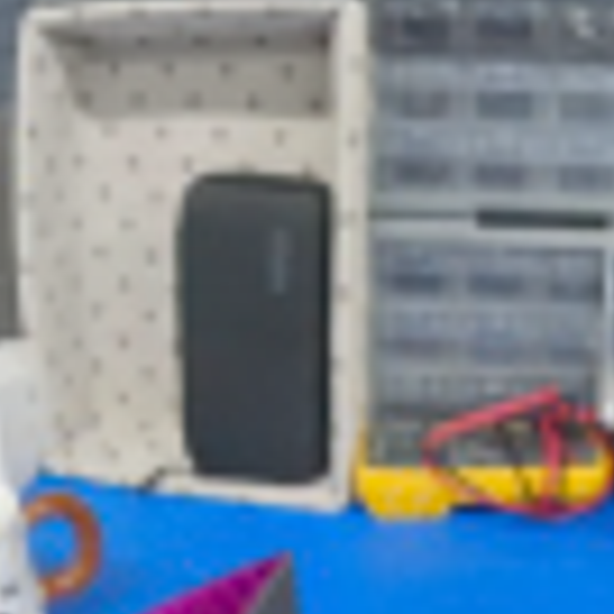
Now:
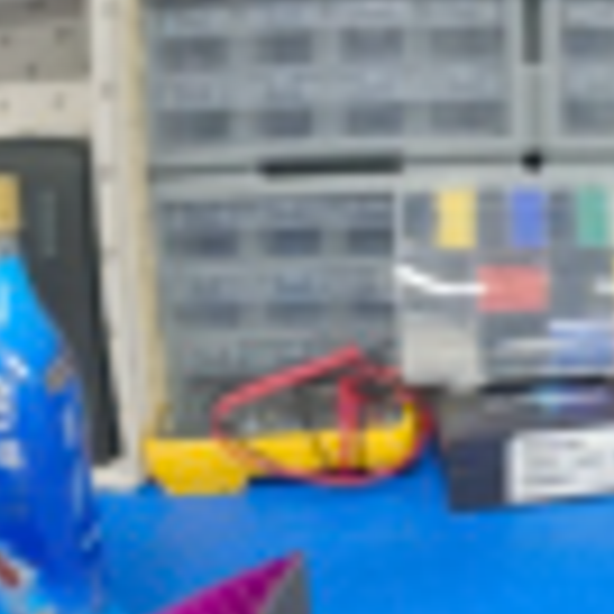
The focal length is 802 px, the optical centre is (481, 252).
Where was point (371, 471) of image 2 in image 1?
[568, 505]
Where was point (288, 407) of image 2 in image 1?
[492, 441]
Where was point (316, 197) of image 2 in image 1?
[528, 248]
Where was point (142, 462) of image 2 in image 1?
[350, 485]
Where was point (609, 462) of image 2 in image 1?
out of view
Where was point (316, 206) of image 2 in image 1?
[527, 257]
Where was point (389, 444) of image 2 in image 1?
[589, 481]
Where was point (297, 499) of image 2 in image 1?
[495, 526]
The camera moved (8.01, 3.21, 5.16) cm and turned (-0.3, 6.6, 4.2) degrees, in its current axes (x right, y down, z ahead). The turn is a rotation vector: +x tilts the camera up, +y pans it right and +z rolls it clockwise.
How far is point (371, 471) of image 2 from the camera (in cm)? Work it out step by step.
In image 1: (568, 505)
Lens distortion: too large to triangulate
Depth by eye ≈ 49.7 cm
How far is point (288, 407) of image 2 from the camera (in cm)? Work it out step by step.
In image 1: (492, 441)
Lens distortion: too large to triangulate
Depth by eye ≈ 51.6 cm
